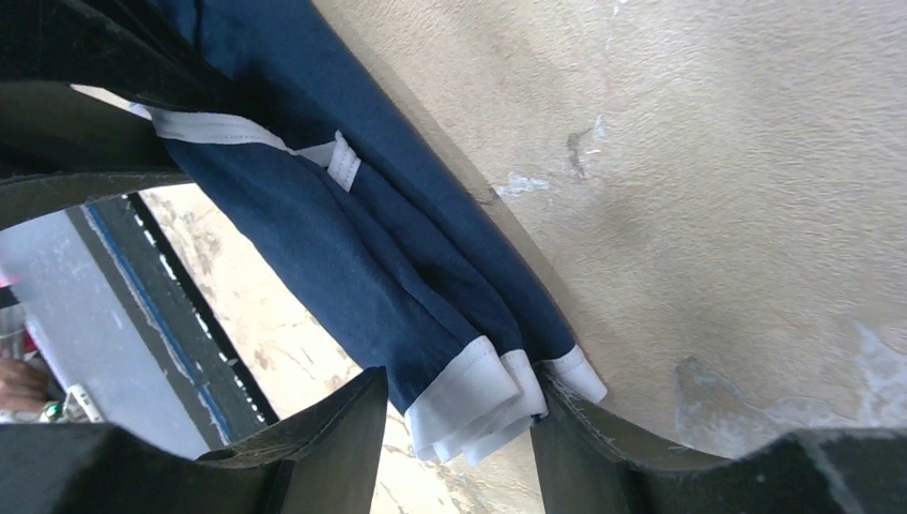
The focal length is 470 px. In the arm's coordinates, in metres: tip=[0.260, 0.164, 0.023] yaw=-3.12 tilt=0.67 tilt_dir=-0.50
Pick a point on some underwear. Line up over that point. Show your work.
Underwear: pixel (353, 257)
Spot straight below the gripper: (454, 377)
Offset right in the image ≈ -0.031 m
Offset up in the image ≈ 0.036 m
Image right, in the arm's axes = (cos(yaw), sin(yaw)) = (cos(-3.12), sin(-3.12)) = (-1.000, -0.022)
Image up, in the arm's axes = (-sin(yaw), cos(yaw)) = (0.022, -1.000)
Move = offset right × image right + offset up × image up = -0.031 × (-1.000, -0.022) + 0.036 × (0.022, -1.000) = (0.032, -0.035) m
Goal = tip + move = (0.260, 0.164) + (0.032, -0.035) = (0.292, 0.129) m
Distance to move = √(0.032² + (-0.035)²) = 0.047 m
Lined up already (within 0.02 m)? 0.047 ≥ 0.02, so no
